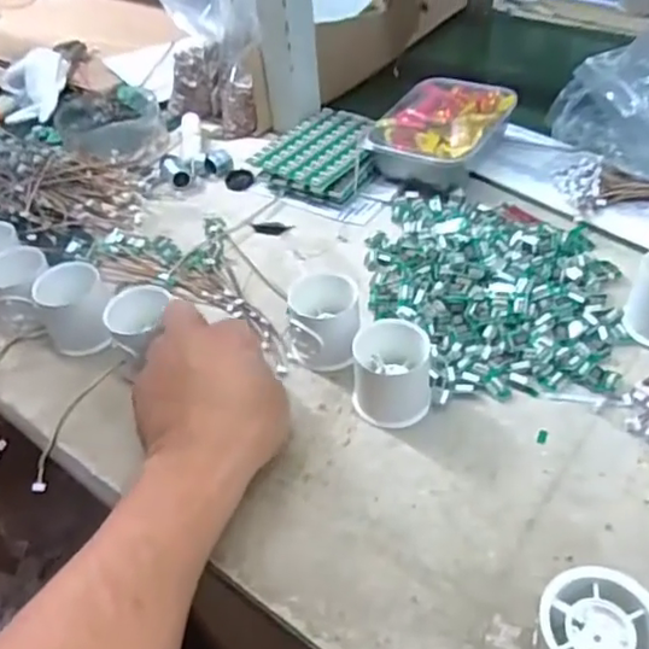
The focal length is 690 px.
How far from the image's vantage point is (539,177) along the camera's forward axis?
64.7 centimetres

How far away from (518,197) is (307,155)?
206 millimetres

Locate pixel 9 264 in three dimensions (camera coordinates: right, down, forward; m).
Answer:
(-0.252, -0.048, 0.551)

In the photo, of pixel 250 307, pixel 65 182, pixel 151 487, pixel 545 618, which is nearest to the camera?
pixel 545 618

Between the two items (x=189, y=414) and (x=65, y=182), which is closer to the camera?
(x=189, y=414)

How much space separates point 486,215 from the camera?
2.013 ft

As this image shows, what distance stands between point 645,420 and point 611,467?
4.1cm

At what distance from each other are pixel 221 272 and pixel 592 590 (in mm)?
382

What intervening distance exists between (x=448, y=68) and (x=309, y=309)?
654 mm

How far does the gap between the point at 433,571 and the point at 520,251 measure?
0.276 meters

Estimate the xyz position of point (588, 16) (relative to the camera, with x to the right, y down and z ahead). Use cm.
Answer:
(35.6, -41.7, 93.2)

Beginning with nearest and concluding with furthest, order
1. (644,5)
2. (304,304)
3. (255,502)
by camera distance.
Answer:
(255,502), (304,304), (644,5)

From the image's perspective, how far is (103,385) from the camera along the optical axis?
500 millimetres

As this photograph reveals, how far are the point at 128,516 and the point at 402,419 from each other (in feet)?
0.629

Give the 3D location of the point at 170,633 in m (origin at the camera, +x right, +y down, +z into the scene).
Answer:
(-0.076, 0.153, 0.340)

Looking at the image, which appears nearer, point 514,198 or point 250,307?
point 250,307

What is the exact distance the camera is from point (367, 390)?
46.3cm

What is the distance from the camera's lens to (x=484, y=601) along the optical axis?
380 millimetres

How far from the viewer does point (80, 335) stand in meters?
0.542

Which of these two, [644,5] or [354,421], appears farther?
[644,5]

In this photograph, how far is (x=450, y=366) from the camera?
0.492 m

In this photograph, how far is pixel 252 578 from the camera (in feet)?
1.313

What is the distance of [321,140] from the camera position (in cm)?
68.8
